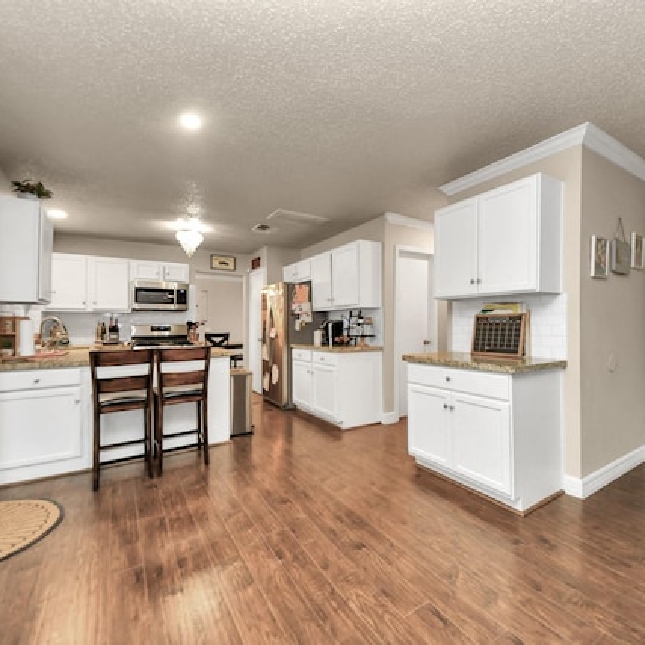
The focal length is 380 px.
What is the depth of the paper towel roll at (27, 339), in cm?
310.7
